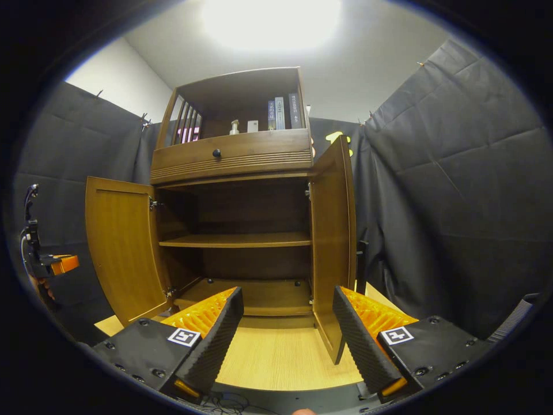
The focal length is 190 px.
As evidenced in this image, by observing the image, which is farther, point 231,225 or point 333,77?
point 333,77

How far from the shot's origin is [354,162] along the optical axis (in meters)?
1.346

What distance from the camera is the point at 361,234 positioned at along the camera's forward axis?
4.155ft

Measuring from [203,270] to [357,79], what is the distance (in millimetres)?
1994

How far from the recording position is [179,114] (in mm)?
693

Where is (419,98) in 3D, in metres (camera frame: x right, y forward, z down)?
(0.731, 0.583, -0.659)

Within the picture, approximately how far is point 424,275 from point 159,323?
1.112 m

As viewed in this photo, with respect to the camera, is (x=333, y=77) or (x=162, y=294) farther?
(x=333, y=77)

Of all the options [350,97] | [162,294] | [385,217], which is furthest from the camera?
[350,97]

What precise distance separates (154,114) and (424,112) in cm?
194.5

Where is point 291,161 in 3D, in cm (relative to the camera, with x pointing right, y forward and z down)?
(4.3, 52.0, -15.0)

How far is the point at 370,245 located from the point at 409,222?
0.428 meters

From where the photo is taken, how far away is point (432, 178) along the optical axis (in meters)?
0.633

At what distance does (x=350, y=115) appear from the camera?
4.729 feet

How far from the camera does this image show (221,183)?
55.9cm

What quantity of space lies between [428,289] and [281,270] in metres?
0.817

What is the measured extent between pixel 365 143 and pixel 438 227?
1.036 meters

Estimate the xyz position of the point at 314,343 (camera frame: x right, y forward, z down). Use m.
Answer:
(0.111, 0.423, 0.483)

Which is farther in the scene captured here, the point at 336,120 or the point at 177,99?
the point at 336,120

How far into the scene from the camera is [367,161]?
1307 millimetres

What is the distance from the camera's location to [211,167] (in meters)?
0.531

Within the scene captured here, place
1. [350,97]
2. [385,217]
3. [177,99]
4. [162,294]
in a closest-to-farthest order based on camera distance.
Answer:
1. [162,294]
2. [177,99]
3. [385,217]
4. [350,97]

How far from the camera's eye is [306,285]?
77.0 centimetres
